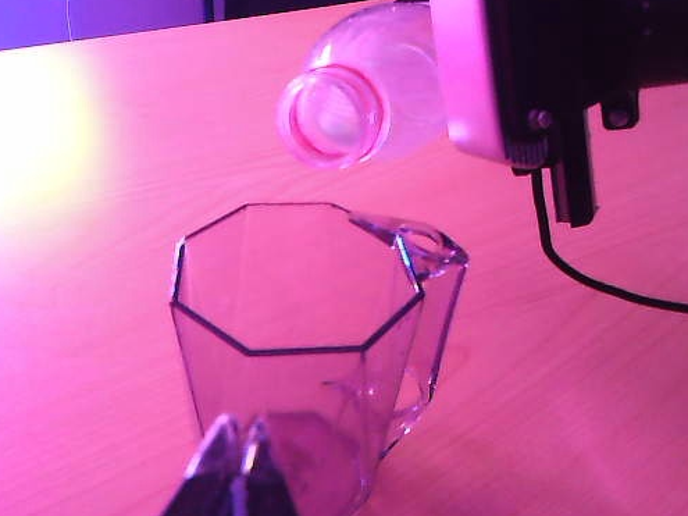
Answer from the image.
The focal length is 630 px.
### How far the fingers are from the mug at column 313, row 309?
155mm

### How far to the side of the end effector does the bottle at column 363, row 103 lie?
27mm to the right

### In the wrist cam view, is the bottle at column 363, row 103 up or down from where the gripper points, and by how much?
6mm up

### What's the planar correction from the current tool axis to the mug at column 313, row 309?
11mm to the right and 82mm down

